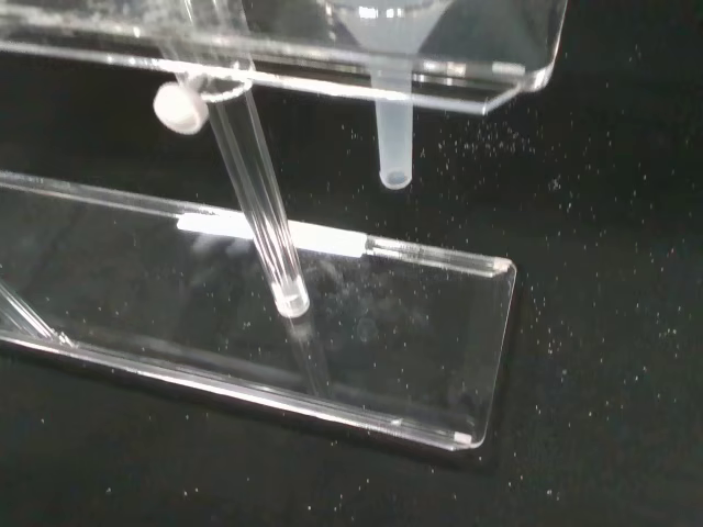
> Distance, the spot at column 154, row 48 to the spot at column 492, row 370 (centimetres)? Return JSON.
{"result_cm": 20.2}
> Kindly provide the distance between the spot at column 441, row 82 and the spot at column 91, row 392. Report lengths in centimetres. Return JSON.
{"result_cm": 23.8}
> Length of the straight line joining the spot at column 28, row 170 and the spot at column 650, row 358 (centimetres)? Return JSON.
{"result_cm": 35.3}
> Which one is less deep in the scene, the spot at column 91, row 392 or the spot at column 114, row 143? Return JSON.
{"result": "spot at column 91, row 392"}
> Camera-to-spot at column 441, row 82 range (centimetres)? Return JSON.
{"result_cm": 14.3}
